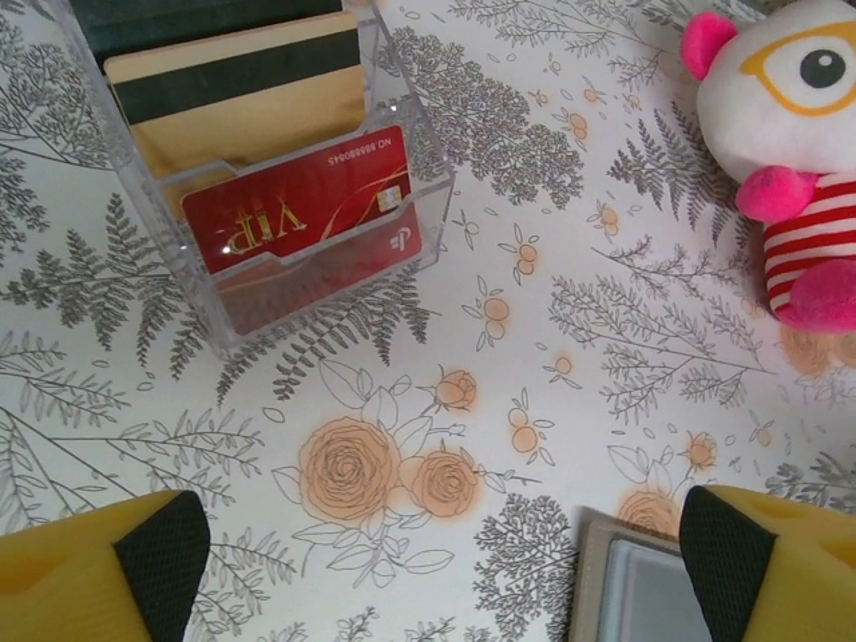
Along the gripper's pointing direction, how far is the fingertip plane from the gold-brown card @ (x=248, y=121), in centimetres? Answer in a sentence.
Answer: Along the gripper's pointing direction, the gold-brown card @ (x=248, y=121) lies ahead of the fingertips by 12.4 centimetres.
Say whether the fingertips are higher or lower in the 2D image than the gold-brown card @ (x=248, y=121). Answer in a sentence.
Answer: The fingertips are lower in the 2D image.
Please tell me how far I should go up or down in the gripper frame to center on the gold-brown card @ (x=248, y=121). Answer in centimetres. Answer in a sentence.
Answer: The up/down offset of the gold-brown card @ (x=248, y=121) from the tool axis, in the gripper's own frame, is 5.6 centimetres up.
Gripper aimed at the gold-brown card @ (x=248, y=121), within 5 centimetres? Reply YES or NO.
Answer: NO.
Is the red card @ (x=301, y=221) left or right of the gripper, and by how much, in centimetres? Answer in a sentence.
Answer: The side-to-side move that centers the gripper on the red card @ (x=301, y=221) is 5.0 centimetres to the left.
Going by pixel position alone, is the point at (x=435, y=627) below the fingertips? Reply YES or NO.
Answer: YES.
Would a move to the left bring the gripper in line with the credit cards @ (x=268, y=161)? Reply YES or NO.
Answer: YES.
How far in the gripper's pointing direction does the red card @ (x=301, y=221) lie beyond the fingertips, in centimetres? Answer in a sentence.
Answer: Projected onto the approach axis, the distance from the fingertips to the red card @ (x=301, y=221) comes to 11.7 centimetres.
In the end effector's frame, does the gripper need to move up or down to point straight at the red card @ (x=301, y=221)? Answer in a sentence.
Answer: In the gripper frame, the vertical direction toward the red card @ (x=301, y=221) is up.
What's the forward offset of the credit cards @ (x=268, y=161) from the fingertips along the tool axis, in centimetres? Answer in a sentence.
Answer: Projected onto the approach axis, the distance from the fingertips to the credit cards @ (x=268, y=161) comes to 11.3 centimetres.
